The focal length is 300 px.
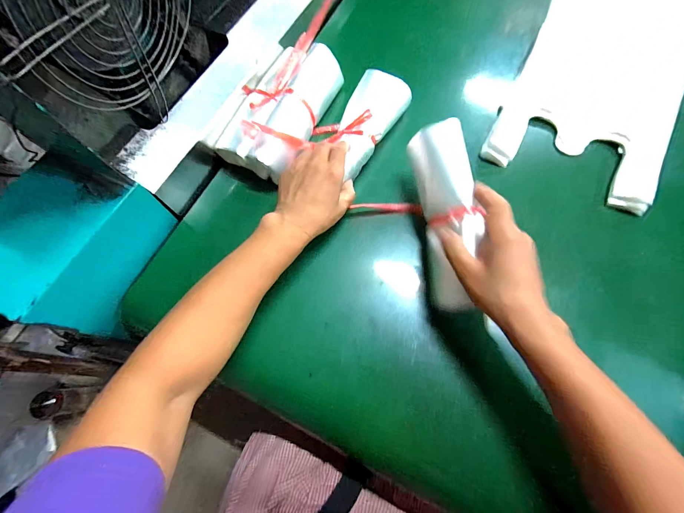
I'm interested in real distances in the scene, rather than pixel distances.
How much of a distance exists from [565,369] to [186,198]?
1.460 ft

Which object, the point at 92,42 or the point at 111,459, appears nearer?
the point at 111,459

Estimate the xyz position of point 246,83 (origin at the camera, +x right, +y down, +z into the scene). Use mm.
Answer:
(-135, -244, 416)

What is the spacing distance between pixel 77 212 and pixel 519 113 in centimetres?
55.2

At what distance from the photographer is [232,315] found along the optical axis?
272 millimetres

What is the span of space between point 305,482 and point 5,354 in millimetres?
719

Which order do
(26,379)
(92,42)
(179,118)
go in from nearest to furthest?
(92,42) < (179,118) < (26,379)

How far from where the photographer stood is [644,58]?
1.341ft

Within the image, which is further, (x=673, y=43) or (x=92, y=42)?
(x=673, y=43)

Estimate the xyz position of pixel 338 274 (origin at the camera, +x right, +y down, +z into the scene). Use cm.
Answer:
(-0.4, 2.2, 36.3)

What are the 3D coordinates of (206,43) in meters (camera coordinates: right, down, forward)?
(-0.185, -0.292, 0.404)

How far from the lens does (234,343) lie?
285mm

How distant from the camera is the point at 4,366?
622mm

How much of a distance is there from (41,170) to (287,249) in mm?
275

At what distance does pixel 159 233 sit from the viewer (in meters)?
0.377

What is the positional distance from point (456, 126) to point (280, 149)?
21.4 centimetres

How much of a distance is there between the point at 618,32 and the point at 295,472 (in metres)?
0.765

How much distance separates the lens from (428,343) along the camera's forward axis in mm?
328

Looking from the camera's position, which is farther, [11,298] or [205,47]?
[205,47]

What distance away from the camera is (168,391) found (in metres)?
0.232

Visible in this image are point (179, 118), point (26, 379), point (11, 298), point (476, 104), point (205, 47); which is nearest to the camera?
point (11, 298)

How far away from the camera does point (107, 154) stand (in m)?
0.323

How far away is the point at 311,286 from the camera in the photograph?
35.8 centimetres
